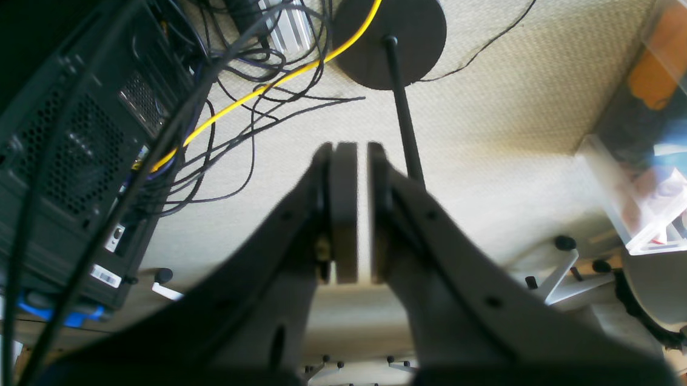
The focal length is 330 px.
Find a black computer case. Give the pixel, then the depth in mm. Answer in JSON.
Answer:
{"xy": [92, 147], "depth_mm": 397}

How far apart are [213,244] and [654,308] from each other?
166.4 centimetres

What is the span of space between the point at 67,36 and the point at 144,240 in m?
0.260

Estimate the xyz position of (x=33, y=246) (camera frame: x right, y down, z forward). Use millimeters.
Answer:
(-294, 50, 327)

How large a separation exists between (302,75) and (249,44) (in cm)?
12.6

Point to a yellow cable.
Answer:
[298,72]

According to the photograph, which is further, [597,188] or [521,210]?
[521,210]

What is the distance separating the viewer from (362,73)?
0.687 meters

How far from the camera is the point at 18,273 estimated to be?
1.050 ft

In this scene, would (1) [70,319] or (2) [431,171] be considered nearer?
(1) [70,319]

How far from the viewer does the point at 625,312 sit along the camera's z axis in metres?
1.574

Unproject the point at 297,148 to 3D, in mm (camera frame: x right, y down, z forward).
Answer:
(-123, -122, 900)

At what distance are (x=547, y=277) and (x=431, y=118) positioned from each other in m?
1.196

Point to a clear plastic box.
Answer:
(673, 122)

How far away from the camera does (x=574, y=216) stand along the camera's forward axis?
1.207 metres

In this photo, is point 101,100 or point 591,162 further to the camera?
point 591,162

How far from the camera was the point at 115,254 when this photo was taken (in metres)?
0.426

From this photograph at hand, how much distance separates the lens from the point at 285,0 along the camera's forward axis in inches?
21.37

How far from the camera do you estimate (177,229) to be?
1.254 m

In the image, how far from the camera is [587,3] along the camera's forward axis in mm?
589
